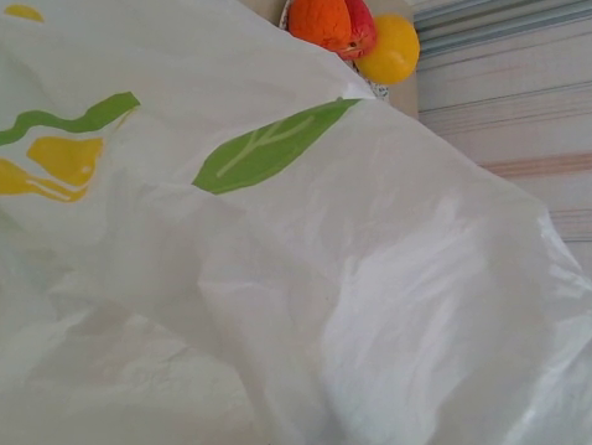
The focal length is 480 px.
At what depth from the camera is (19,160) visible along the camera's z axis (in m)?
0.242

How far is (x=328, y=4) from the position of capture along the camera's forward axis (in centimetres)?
45.3

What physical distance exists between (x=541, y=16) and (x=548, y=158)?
0.218 meters

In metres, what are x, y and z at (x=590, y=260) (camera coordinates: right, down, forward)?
(0.445, 0.058, 0.705)

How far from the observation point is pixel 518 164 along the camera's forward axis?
761 mm

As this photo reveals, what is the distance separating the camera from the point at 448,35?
80.9 centimetres

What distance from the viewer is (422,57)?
2.777 ft

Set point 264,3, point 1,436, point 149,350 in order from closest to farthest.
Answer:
point 1,436
point 149,350
point 264,3

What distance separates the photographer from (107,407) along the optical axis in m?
0.269

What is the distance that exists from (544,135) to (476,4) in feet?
0.771

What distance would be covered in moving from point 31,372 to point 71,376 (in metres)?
0.020

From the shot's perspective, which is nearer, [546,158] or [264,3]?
[264,3]

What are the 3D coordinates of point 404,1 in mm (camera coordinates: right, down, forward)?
(170, -345, 753)

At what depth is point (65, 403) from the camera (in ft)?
0.860

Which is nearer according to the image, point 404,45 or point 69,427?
point 69,427

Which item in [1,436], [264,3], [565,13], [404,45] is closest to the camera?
[1,436]

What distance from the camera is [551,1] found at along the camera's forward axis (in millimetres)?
714

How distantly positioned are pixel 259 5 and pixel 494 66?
19.21 inches

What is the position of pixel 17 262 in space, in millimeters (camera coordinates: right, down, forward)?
(-146, 21, 259)

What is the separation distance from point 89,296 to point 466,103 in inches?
27.92

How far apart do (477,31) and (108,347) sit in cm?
75.5

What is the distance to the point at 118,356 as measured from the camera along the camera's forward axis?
281mm

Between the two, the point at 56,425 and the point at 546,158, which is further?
the point at 546,158
